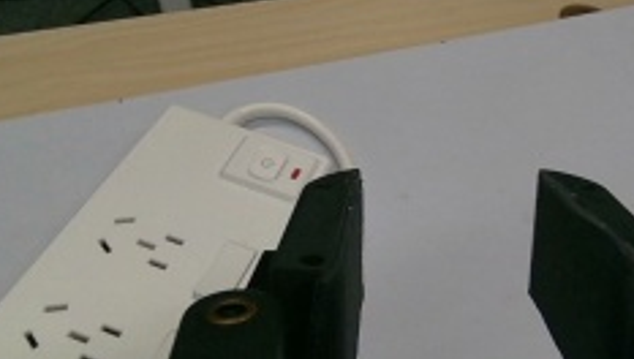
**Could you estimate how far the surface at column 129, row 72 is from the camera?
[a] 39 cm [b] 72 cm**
a

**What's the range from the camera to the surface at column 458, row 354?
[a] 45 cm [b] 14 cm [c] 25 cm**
c

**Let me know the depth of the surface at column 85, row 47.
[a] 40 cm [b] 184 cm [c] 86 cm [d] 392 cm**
a

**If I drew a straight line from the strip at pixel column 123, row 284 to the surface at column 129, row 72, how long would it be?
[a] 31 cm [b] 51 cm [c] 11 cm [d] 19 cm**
d

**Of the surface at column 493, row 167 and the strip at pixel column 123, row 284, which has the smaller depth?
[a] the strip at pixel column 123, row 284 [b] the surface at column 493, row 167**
a

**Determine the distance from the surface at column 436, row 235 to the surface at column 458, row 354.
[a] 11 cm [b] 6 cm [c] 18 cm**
b

